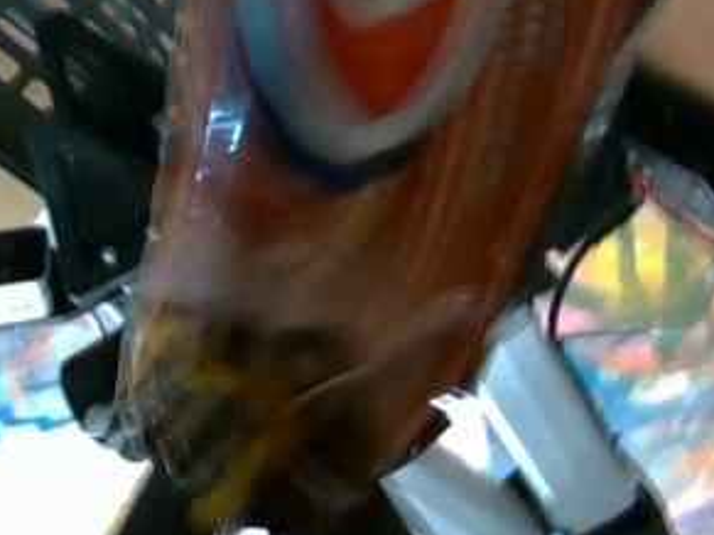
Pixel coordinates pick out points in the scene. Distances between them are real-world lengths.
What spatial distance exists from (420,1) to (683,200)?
357 mm

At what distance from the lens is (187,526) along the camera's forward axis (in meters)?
0.075

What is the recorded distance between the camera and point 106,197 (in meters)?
0.298

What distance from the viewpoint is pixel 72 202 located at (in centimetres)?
29.8

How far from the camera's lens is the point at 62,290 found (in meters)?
0.358

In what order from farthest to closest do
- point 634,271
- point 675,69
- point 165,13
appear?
point 634,271 > point 165,13 > point 675,69

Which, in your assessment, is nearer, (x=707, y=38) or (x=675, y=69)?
(x=707, y=38)

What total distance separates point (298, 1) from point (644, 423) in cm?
154.9

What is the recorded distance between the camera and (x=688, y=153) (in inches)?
14.50

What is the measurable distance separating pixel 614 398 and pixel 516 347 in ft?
3.474

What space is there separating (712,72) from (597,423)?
0.265 meters

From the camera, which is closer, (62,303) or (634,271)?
(62,303)

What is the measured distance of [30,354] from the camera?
1.087 meters

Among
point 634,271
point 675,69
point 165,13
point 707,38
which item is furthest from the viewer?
point 634,271

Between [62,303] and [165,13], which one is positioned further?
[165,13]

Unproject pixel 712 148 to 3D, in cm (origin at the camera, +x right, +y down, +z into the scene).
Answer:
(14.9, -5.1, 35.9)

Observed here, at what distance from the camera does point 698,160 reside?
1.195ft

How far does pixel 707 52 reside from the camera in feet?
1.024

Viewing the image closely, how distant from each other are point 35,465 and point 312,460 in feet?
4.074

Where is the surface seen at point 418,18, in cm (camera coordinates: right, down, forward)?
(0.5, -2.1, 6.8)

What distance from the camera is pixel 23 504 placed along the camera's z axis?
1.212 meters

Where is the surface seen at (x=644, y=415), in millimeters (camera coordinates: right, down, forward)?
(492, 255, 1491)
